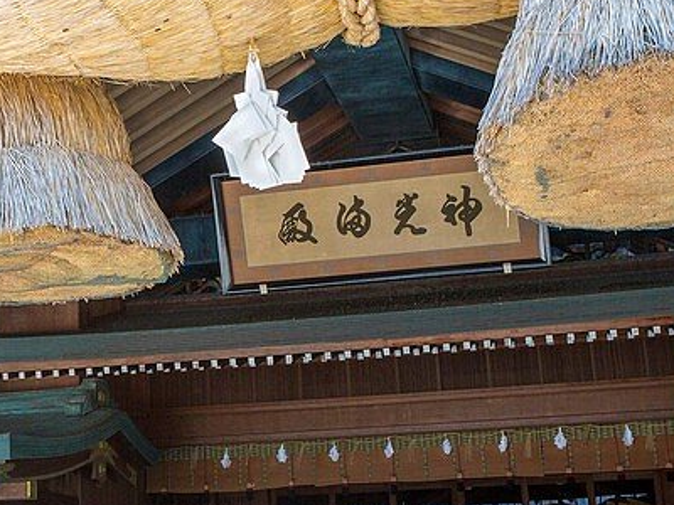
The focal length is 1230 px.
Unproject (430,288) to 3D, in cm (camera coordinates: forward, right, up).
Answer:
(1141, 81, -32)

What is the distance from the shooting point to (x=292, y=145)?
168cm

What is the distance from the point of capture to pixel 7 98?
1.58m

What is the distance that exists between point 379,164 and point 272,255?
3.77ft

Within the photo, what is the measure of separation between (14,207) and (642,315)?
9260mm

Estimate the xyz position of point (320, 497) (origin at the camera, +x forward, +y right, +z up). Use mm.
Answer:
(14335, -211, -2795)

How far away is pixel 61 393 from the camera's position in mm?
10453

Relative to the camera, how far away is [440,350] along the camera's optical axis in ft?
37.0

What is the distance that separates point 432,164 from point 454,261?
0.79 m

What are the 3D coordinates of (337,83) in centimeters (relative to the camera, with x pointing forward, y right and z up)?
(948, -1, 129)

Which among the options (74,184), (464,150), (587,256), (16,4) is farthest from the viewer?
(587,256)

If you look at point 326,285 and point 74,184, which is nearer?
point 74,184

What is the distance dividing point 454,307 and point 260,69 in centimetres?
898

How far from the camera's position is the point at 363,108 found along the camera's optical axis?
10.3m

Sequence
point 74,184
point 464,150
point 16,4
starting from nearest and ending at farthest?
point 16,4 < point 74,184 < point 464,150

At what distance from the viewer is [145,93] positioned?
9.15 metres

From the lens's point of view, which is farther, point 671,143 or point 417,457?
point 417,457

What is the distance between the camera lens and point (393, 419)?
12.2 m

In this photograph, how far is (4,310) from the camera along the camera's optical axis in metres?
12.0

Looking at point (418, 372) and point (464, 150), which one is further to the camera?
point (418, 372)

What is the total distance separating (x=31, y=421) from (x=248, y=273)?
2.31 metres

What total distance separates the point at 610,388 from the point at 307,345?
10.2 feet

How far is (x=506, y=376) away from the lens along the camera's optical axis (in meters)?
12.2
